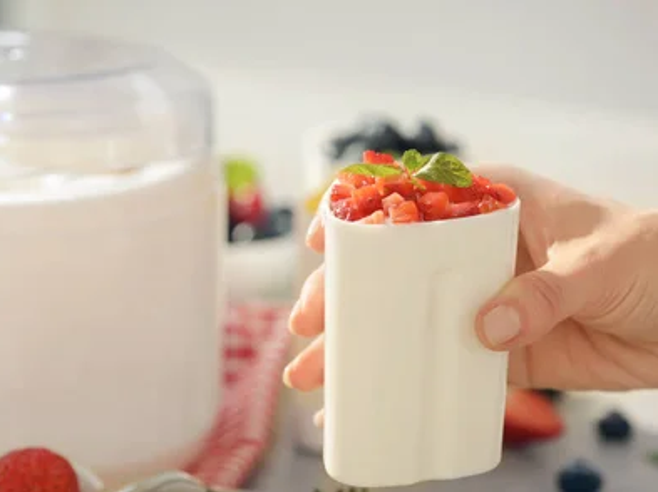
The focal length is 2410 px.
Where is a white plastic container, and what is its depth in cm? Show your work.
Position in the image: (412, 350)
Edge pixels: (399, 484), (426, 223)
Size in pixels = √((426 - 399)² + (484 - 223)²) = 262 px
Real size ≈ 10.1 cm
Distance from the camera = focal length · real size / size in pixels = 2410 · 10.1 / 262 = 92.9 cm
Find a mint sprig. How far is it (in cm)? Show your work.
Position in the image: (419, 169)
Edge pixels: (344, 168), (471, 171)
Size in pixels = √((471 - 344)² + (171 - 168)²) = 127 px
Real size ≈ 4.8 cm
Distance from the camera = focal length · real size / size in pixels = 2410 · 4.8 / 127 = 91.1 cm
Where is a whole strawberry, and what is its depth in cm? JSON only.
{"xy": [29, 477], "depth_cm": 102.7}
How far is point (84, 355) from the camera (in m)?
1.119
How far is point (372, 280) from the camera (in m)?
0.908
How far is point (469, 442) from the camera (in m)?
0.951
